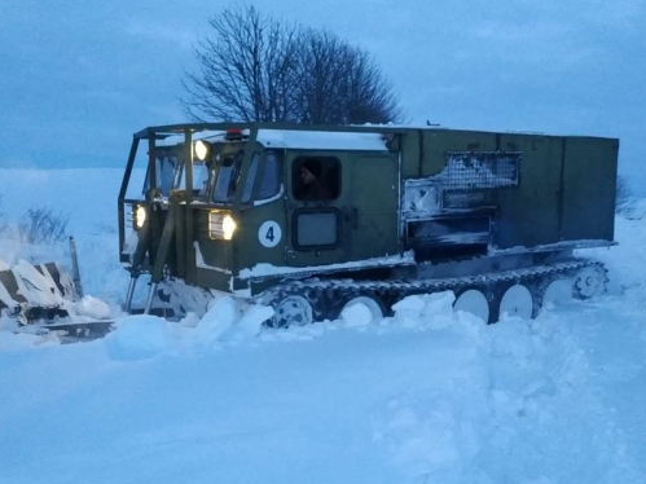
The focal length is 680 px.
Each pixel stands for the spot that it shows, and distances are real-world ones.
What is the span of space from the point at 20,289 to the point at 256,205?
3687 mm

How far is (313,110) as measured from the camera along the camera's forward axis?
20.8 m

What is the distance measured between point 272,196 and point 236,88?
1304cm

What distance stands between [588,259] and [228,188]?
6.75 m

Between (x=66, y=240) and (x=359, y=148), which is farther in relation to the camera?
(x=66, y=240)

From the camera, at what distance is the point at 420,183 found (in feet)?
31.1

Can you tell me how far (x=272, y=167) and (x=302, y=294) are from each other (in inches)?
63.1

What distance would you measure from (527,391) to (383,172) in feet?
13.3

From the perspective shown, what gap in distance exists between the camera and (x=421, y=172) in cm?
947

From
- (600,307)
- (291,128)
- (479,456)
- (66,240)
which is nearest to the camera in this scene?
(479,456)

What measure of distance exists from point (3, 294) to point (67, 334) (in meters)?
1.28

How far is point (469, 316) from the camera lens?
817 cm

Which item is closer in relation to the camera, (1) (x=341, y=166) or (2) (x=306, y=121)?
(1) (x=341, y=166)

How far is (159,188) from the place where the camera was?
9.87 meters

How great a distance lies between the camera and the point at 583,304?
36.0 ft

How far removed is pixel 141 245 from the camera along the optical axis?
9.43 meters

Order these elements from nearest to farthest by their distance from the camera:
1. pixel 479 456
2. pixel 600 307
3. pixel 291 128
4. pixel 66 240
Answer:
pixel 479 456
pixel 291 128
pixel 600 307
pixel 66 240

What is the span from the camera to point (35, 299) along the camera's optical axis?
372 inches

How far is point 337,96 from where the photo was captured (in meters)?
21.4

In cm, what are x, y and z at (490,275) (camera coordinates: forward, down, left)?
(1016, 50, -252)

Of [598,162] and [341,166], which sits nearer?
[341,166]

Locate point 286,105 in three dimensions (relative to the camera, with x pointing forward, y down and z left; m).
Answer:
(20.77, -4.13, 1.08)

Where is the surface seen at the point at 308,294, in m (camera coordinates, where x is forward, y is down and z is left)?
(8.50, 0.66, 0.17)
